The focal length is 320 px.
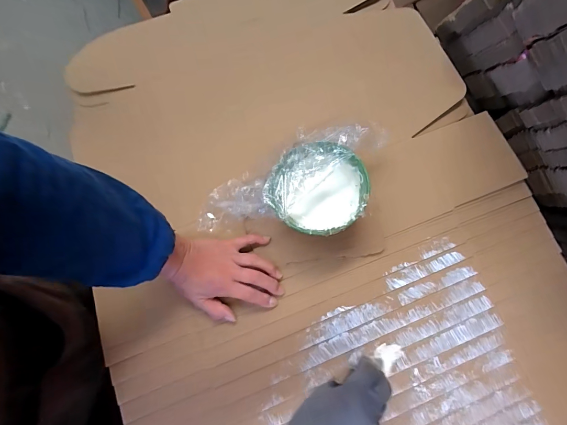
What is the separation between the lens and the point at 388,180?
49.5 centimetres

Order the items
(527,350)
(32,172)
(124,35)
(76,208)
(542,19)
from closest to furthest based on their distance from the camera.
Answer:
(32,172) < (76,208) < (542,19) < (527,350) < (124,35)

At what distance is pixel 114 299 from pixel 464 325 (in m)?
0.508

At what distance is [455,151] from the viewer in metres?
0.503

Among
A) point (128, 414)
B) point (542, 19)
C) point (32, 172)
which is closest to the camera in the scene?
point (32, 172)

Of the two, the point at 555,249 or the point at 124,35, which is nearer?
the point at 555,249

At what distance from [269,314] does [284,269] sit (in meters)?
0.067

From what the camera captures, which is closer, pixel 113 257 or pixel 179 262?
pixel 113 257

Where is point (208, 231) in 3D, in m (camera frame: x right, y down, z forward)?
(-0.110, 0.028, 0.507)

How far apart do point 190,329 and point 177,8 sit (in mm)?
593

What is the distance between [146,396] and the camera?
18.76 inches

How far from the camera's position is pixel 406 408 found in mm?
433

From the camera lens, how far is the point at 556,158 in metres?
0.507

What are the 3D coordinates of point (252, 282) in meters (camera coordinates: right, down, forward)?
(-0.041, 0.098, 0.457)

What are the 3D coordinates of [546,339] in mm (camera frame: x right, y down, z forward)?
(382, 185, 429)

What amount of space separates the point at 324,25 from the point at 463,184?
1.348 feet

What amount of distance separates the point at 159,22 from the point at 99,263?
1.615ft

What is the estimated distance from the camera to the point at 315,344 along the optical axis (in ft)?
1.501

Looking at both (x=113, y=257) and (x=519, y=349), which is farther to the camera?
(x=519, y=349)

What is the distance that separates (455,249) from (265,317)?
299 mm

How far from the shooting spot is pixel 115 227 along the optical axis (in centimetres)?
36.8

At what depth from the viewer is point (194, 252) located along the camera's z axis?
482 mm

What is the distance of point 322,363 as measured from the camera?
45.2cm
